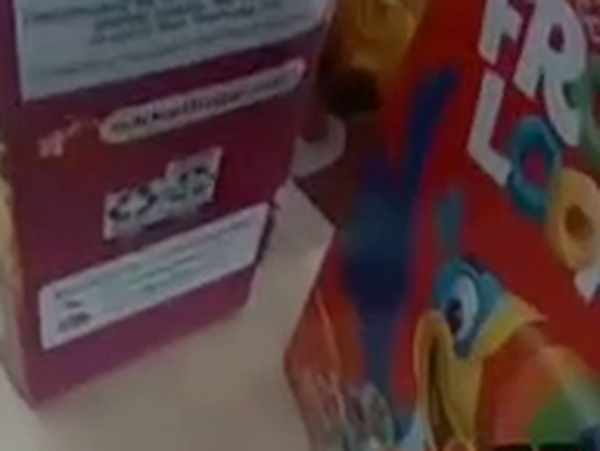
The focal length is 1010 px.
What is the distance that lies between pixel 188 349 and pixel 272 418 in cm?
2.0

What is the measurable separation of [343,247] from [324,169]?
57 mm

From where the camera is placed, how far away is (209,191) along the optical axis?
0.499ft

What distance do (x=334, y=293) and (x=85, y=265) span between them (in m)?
0.036

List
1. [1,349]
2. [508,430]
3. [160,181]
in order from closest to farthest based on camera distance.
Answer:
[508,430]
[160,181]
[1,349]

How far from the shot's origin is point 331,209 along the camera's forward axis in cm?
20.7

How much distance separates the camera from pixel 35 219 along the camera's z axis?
0.137 metres

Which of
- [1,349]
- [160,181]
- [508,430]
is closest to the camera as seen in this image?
[508,430]

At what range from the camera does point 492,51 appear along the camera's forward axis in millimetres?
103

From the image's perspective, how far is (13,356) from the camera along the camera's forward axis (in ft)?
0.554

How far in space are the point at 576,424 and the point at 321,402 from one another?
76 mm

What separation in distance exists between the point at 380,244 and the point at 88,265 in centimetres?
4.4

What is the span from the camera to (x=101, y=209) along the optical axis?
0.143 m

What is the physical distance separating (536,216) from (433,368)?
31 millimetres

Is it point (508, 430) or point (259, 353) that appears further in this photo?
point (259, 353)

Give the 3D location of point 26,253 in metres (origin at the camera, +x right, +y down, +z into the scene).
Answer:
(-0.036, 0.004, 0.142)

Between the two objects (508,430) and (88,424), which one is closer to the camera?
(508,430)

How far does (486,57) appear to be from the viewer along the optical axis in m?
0.104

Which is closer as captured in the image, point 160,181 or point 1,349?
point 160,181

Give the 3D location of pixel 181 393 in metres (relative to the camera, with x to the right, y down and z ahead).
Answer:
(-0.020, 0.030, 0.181)

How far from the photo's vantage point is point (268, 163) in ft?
0.506

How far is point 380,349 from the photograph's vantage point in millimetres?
140

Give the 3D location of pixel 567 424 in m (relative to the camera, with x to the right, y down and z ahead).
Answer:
(0.027, 0.020, 0.099)
